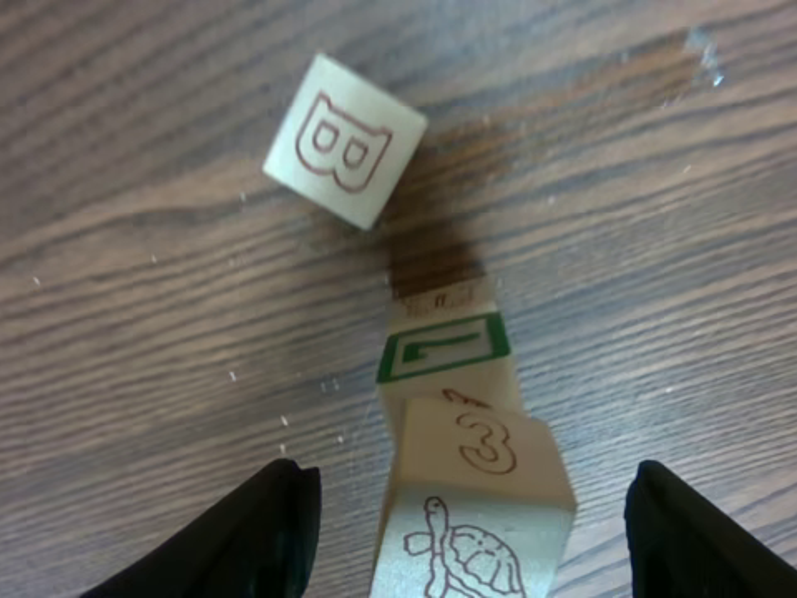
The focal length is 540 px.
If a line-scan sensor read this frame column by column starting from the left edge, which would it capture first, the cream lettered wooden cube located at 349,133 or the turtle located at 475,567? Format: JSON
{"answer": "the cream lettered wooden cube"}
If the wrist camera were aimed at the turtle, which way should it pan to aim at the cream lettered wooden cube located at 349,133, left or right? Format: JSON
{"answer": "left"}
